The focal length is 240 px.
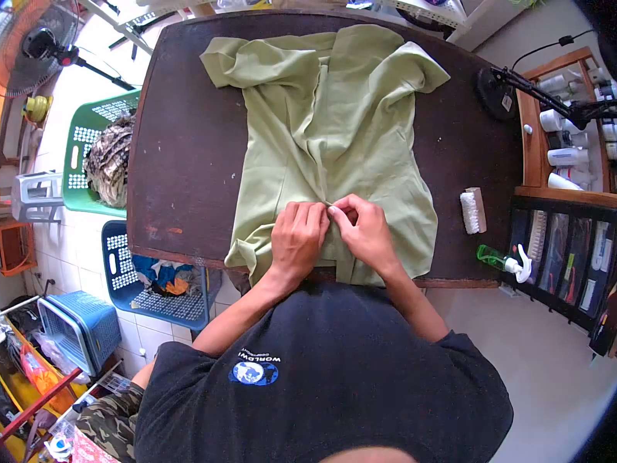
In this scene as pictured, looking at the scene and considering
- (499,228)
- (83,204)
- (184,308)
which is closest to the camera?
(499,228)

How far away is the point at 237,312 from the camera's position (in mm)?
385

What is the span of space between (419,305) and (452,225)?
0.662 ft

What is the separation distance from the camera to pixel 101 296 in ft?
3.66

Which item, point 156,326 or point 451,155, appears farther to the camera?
point 156,326

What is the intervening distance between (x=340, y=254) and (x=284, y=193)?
5.98 inches

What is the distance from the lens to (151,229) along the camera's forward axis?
0.44 meters

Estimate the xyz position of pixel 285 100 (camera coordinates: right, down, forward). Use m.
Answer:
(-0.038, -0.240, 0.388)

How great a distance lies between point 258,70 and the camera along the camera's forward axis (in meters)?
0.36

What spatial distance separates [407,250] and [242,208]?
329mm

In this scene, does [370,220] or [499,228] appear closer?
[370,220]

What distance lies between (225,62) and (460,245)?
2.028ft

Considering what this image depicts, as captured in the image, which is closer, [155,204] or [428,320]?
[428,320]

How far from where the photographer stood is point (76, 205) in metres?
0.60

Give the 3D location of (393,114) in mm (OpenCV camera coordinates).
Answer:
(169, -227, 402)

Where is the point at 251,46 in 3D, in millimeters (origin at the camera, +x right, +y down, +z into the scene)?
(-104, -366, 352)

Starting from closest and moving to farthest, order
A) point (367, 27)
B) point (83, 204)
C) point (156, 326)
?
point (367, 27), point (83, 204), point (156, 326)

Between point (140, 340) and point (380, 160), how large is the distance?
173.4 centimetres

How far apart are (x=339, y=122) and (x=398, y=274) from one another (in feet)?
0.94

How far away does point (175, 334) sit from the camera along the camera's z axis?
116.3 centimetres

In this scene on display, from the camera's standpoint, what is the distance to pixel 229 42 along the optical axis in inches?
13.47

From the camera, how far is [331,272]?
47.1 centimetres

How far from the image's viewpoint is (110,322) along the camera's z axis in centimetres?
104.7
